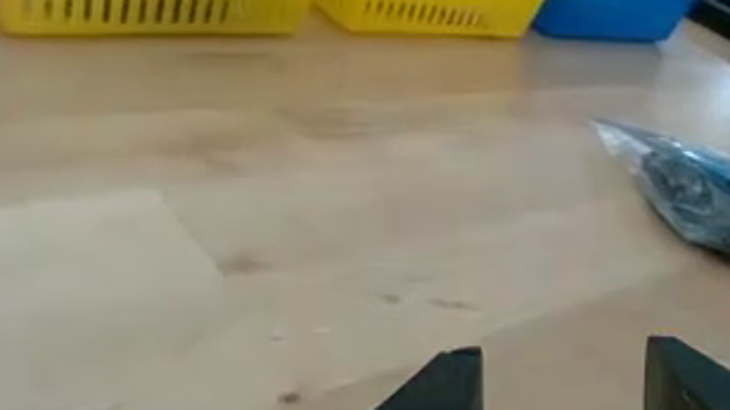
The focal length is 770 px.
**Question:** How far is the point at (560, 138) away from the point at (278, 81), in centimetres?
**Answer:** Around 12.9 cm.

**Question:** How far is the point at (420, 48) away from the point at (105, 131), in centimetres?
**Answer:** Around 18.8 cm.

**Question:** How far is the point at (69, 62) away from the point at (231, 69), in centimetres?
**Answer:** Around 6.0 cm.

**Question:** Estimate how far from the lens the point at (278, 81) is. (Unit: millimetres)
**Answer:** Looks like 338 mm.

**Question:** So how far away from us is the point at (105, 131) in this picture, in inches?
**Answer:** About 10.9 in from the camera.

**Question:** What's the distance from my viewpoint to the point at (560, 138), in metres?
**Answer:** 0.352 m.

